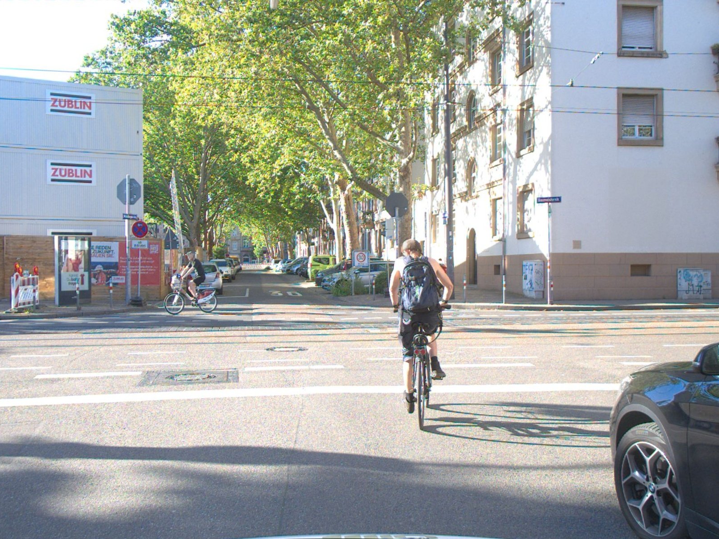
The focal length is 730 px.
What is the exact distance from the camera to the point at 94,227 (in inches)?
1231

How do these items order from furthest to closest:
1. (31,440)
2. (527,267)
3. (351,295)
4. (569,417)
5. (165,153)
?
1. (165,153)
2. (351,295)
3. (527,267)
4. (569,417)
5. (31,440)

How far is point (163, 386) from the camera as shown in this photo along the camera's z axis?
935 centimetres

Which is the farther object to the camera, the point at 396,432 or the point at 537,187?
the point at 537,187

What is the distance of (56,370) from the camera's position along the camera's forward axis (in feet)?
35.5

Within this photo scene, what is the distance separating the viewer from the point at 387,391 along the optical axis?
8.90 meters

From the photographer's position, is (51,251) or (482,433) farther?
(51,251)

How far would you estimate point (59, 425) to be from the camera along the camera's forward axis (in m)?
7.22

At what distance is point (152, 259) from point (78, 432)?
24.1 meters

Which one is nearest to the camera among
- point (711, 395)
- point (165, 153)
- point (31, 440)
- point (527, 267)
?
point (711, 395)

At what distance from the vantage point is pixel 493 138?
33074mm

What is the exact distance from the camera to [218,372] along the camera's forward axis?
10.5 metres

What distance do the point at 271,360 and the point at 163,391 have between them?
2938 millimetres

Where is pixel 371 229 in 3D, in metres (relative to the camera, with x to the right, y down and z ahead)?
(1.11, -3.43, 65.10)

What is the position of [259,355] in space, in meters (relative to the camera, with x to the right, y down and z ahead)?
(-1.70, 1.39, 12.31)

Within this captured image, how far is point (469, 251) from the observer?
120ft

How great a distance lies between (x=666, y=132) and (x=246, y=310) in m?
16.7

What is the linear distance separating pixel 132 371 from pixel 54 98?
23.5 m

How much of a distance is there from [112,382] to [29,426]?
2592 mm

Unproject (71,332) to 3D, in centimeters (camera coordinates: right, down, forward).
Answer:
(-691, 144, 1727)

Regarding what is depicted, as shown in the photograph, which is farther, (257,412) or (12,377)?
(12,377)

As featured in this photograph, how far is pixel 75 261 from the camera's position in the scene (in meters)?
25.8

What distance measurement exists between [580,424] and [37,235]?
91.5 feet
